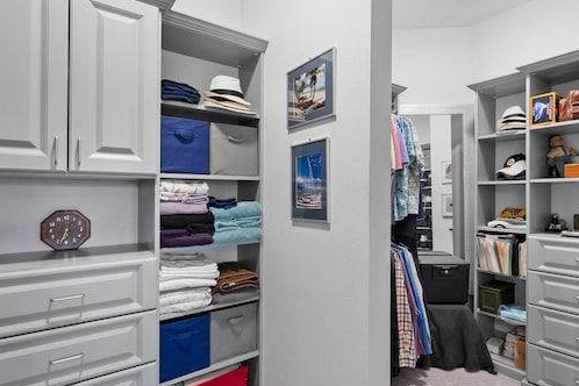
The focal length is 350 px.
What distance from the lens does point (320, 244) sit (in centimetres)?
162

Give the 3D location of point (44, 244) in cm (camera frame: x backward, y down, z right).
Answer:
(-175, 25, -117)

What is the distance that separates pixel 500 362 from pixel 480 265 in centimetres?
73

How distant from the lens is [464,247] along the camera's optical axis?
290cm

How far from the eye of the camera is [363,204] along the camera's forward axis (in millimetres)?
1373

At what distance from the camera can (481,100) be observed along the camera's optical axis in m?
2.84

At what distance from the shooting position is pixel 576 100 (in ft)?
7.14

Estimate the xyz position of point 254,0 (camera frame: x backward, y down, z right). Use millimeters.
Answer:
(-2213, -1191, -213)

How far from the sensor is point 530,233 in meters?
2.33

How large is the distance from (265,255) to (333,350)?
71cm

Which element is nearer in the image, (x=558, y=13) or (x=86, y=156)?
(x=86, y=156)

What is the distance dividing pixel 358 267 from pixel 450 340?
5.61ft

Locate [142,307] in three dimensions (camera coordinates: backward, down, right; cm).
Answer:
(-159, 51, -65)

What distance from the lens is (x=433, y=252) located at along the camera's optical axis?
9.57 feet

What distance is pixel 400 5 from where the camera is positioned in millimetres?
2880

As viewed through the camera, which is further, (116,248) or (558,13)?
(558,13)

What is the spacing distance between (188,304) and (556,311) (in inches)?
89.4

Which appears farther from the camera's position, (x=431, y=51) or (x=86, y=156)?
(x=431, y=51)

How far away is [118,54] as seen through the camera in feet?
5.16

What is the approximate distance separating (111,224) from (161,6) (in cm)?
112

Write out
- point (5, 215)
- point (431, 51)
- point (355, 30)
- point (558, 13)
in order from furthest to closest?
point (431, 51)
point (558, 13)
point (5, 215)
point (355, 30)

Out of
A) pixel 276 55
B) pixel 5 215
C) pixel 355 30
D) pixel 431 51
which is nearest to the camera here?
pixel 355 30

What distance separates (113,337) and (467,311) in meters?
2.34
